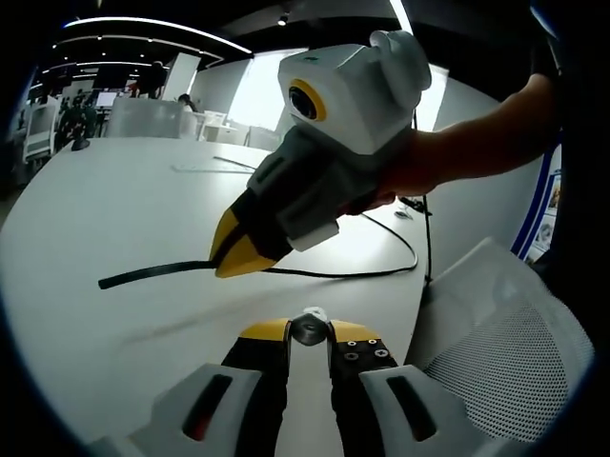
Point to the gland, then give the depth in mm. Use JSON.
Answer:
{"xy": [308, 327], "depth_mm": 113}

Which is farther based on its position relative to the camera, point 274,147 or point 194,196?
point 274,147

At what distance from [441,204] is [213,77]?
6764mm

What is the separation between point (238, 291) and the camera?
0.186 m

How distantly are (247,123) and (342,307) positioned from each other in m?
4.555

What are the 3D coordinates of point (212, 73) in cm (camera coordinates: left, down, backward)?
(310.4, -503.1, -443.9)

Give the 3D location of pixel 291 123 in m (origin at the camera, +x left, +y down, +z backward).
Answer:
(0.307, -1.864, -3.149)

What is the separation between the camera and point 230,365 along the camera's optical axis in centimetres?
6.0

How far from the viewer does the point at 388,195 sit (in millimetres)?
157

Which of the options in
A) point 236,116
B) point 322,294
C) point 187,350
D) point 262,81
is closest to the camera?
point 187,350

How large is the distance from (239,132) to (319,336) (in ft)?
12.678

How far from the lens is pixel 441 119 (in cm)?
177.5

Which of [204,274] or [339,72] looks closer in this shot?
[339,72]

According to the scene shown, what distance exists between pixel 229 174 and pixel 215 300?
44.6 centimetres

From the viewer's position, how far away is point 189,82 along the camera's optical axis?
13.608 feet

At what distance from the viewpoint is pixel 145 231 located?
0.194 m

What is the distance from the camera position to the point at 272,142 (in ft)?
6.333

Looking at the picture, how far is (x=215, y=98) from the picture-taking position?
4.369 m
